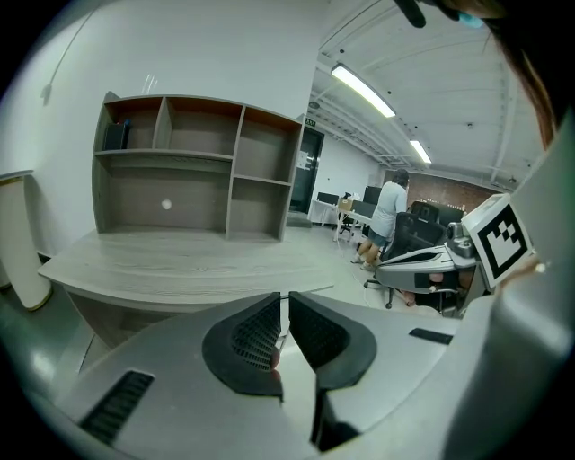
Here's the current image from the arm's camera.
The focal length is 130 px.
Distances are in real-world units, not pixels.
Input: dist the spot at pixel (243, 177) to the spot at pixel (228, 122)?
Output: 0.9 feet
Input: Checking: how far is the spot at pixel (243, 177) from my camera right now?
Output: 1.6 feet
Input: Length of the straight line joining the spot at pixel (186, 306) and the spot at pixel (358, 125)?
Output: 12.8 feet
